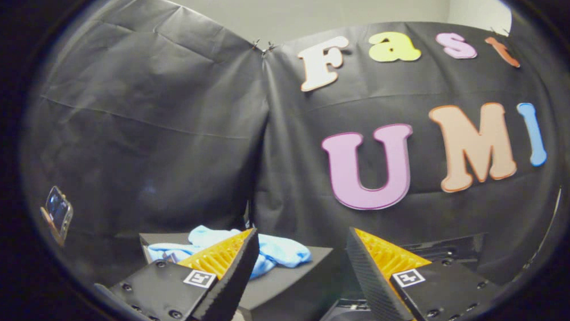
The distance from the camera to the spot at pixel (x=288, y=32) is 87.9cm.
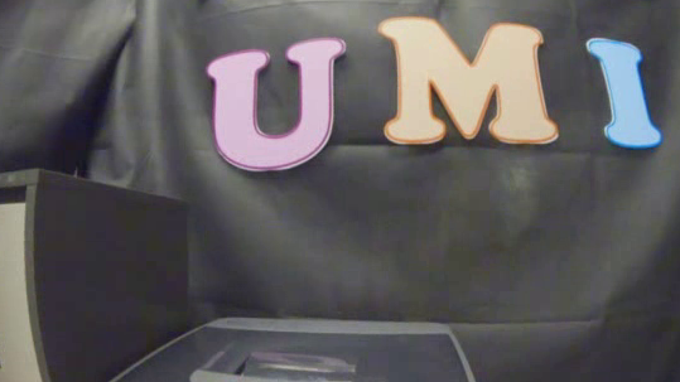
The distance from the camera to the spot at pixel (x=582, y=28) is 71.9cm.
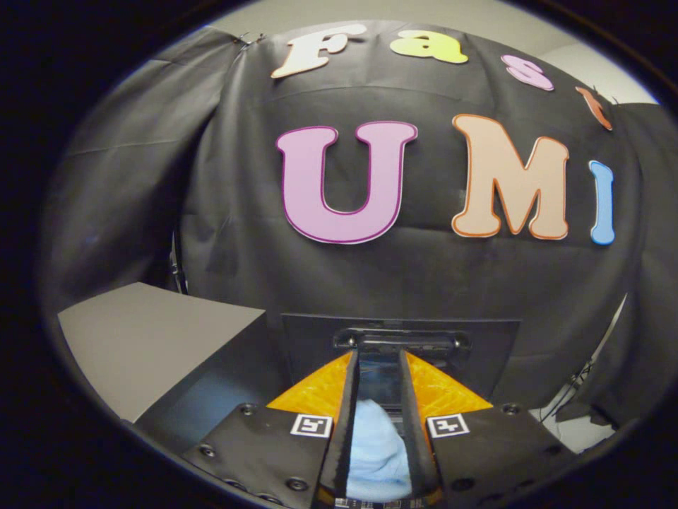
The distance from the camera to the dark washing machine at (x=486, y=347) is 25.5cm.
